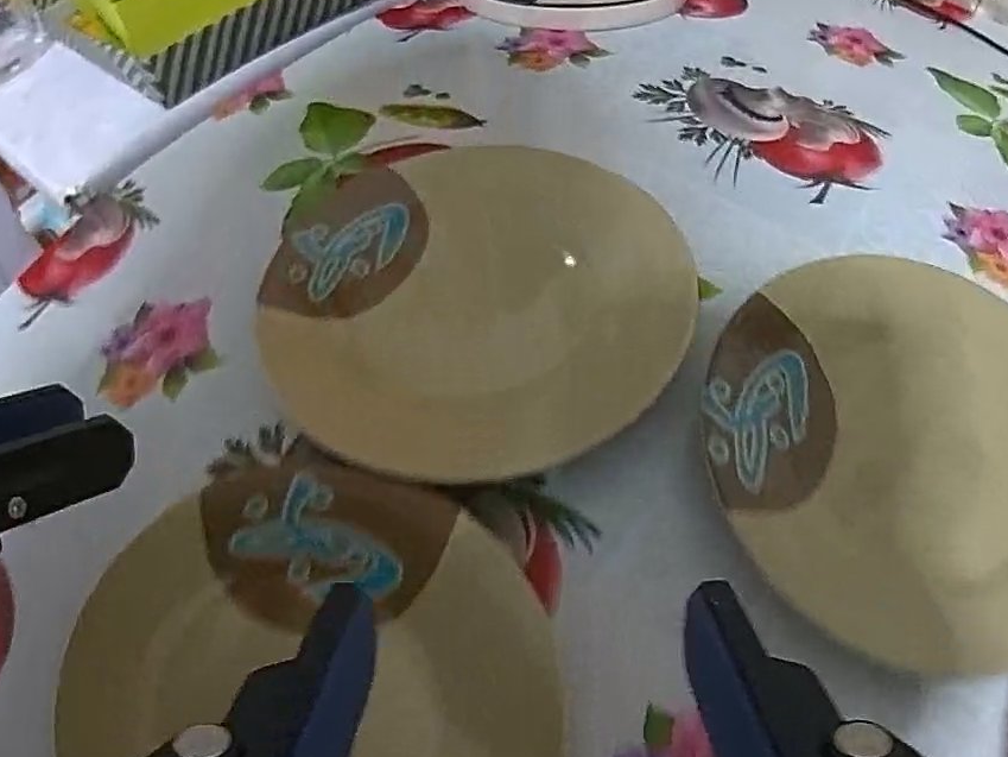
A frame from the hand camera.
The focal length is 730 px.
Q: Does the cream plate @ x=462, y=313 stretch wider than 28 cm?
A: no
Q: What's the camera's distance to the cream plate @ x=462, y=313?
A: 24.7 cm from the camera.
